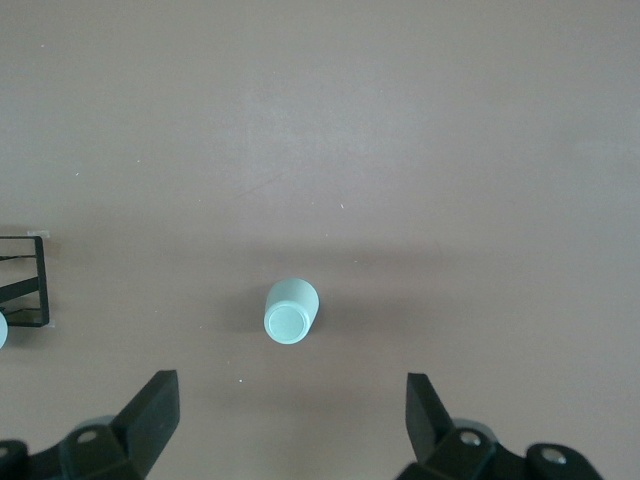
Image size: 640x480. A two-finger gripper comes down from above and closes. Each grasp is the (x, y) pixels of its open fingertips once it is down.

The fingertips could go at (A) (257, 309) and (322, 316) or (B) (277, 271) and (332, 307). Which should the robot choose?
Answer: A

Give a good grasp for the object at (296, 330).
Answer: [[260, 304], [319, 319]]

